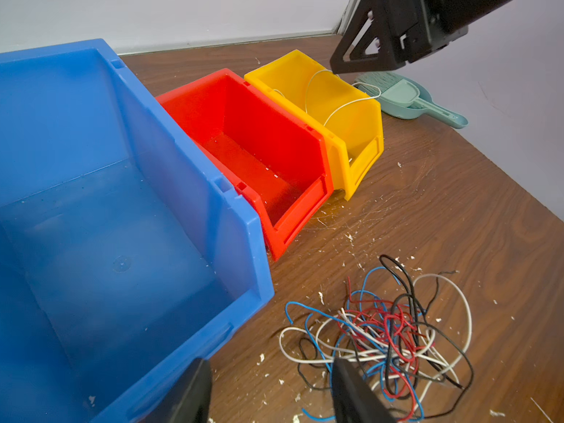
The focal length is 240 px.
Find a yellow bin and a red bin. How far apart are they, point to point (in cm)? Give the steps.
Yellow bin: pixel (352, 130), depth ≈ 35.9 cm
Red bin: pixel (263, 147), depth ≈ 31.3 cm
Gap across the image ≈ 13.6 cm
Depth gap = 35.9 - 31.3 = 4.6 cm
Straight-line distance = √(gap across the image² + depth gap²) = √(13.6² + 4.6²) = 14.4 cm
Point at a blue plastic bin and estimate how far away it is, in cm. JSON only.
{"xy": [94, 274], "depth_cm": 21.9}
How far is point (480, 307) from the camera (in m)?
0.302
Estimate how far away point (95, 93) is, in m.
0.220
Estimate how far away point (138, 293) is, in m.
0.219
